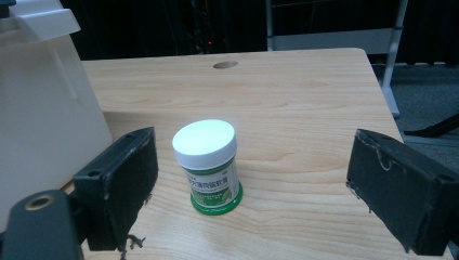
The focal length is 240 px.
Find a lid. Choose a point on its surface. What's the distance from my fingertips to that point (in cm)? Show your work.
Where the fingertips would meet: at (247, 143), depth ≈ 11.2 cm
Lid: at (205, 144), depth ≈ 14.3 cm
Ahead = object depth − fingertip depth = 14.3 − 11.2 = 3.1 cm
Right of the fingertips ≈ -2.3 cm
Down from the fingertips ≈ 0.2 cm
Distance = √(ahead² + right² + down²) = √(3.1² + (-2.3)² + 0.2²) = 3.9 cm
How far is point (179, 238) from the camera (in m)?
0.15
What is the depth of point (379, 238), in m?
0.13
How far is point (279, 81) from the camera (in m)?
0.36
